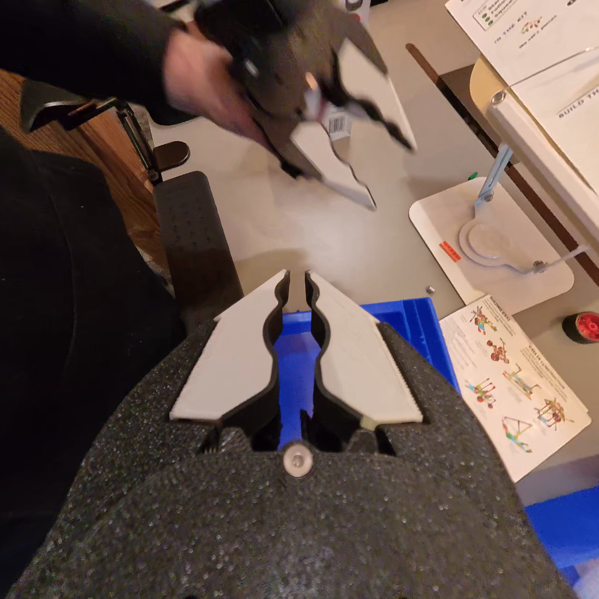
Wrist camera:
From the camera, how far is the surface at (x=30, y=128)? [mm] 418
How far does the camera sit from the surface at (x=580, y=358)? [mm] 342
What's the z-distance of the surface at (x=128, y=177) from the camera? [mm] 675
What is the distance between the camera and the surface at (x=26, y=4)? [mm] 181
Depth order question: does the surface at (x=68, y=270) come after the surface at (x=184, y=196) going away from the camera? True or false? False
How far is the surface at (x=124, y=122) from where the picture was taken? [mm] 492
